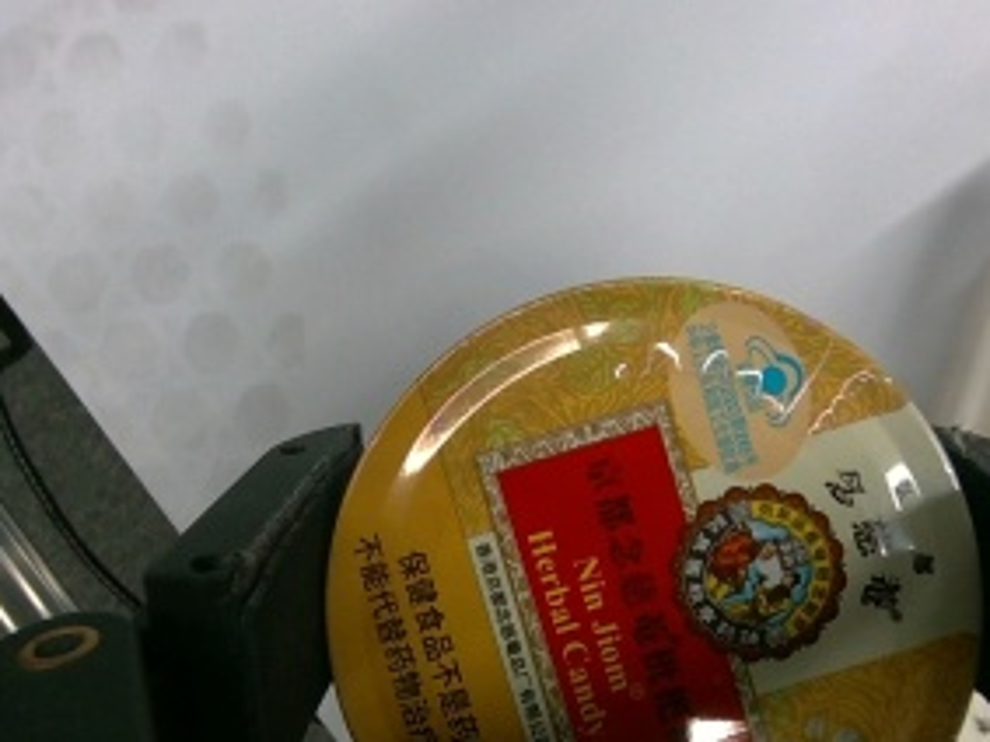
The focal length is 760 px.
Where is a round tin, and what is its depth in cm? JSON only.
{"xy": [655, 593], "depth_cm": 7.7}
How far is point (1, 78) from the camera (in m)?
0.163
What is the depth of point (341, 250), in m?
0.163
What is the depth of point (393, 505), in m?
0.077
